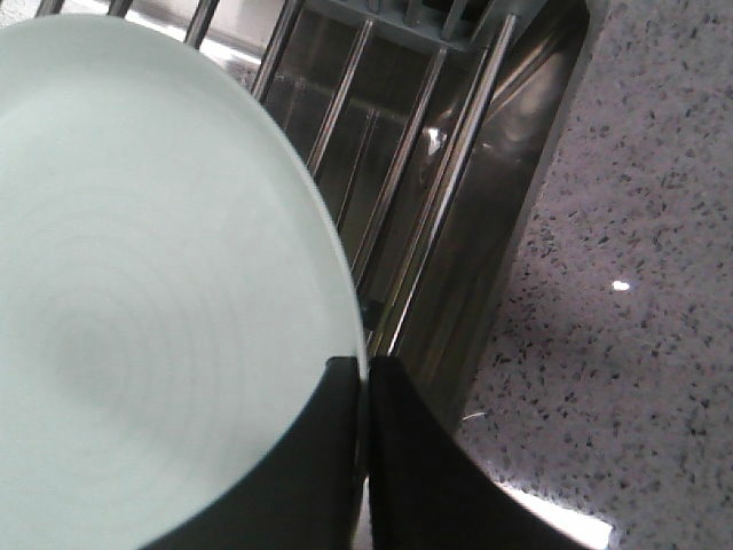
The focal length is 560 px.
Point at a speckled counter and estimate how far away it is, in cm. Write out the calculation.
Location: (619, 228)
Endpoints: (595, 40), (595, 516)
Span in the image = 516 − 40 = 476 px
Actual span ≈ 15.5 cm
Depth = focal length × actual span ÷ span in the image = 560 × 15.5 ÷ 476 = 18.2 cm
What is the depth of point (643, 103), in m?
0.189
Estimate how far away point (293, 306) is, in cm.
13.9
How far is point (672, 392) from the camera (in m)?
0.183
